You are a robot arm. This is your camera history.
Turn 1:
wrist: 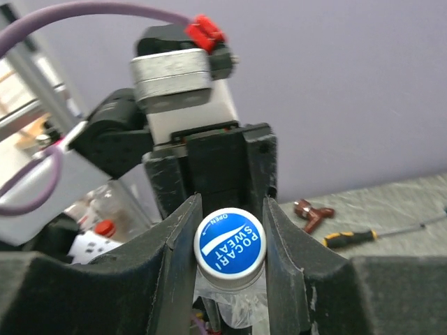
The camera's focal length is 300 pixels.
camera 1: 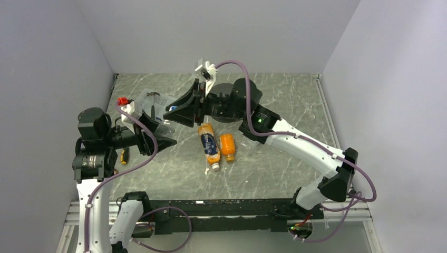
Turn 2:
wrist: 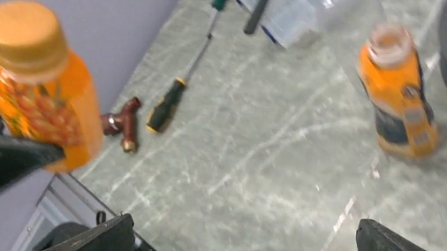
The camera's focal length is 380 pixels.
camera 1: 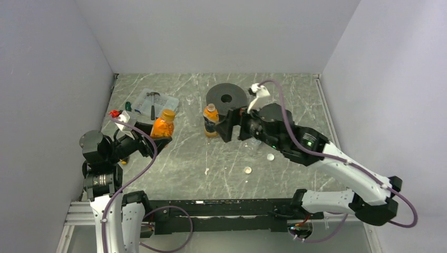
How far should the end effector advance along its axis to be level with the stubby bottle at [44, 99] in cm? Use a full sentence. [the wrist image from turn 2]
Depth-wise, along the approach, the stubby bottle at [44, 99] lies in front of the fingers by 10 cm.
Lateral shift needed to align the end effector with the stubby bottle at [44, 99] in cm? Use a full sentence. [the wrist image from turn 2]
The sideways correction needed to align the end effector with the stubby bottle at [44, 99] is 13 cm left.
